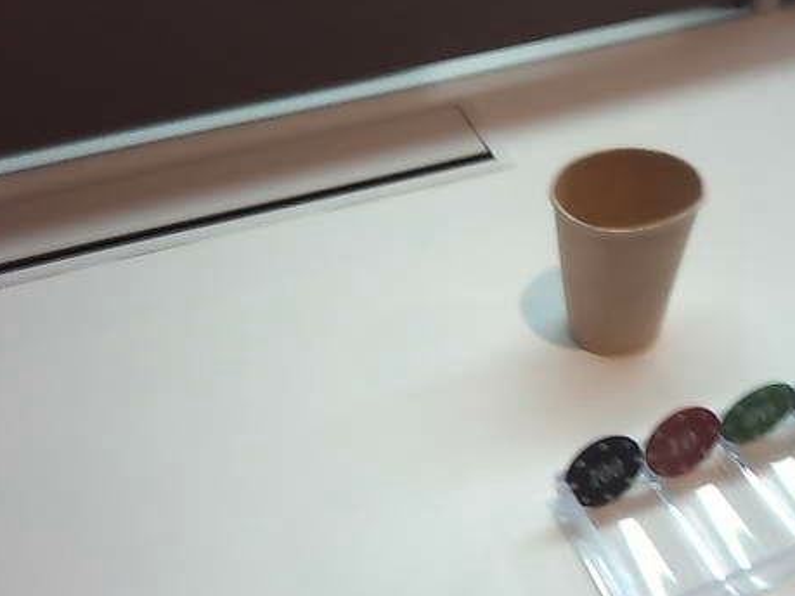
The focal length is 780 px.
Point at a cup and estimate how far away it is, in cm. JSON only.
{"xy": [622, 248], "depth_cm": 36.6}
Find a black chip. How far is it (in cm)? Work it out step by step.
Pixel: (605, 472)
Opposite edges: (574, 493), (638, 445)
Size in pixels = sqrt((638 - 574)**2 + (493 - 445)**2) = 80 px
Actual size ~ 3.5 cm
Depth = focal length * actual size / size in pixels = 780 * 3.5 / 80 = 34.1 cm
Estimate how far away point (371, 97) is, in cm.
66.5
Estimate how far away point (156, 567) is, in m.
0.351
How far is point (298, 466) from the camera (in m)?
0.387
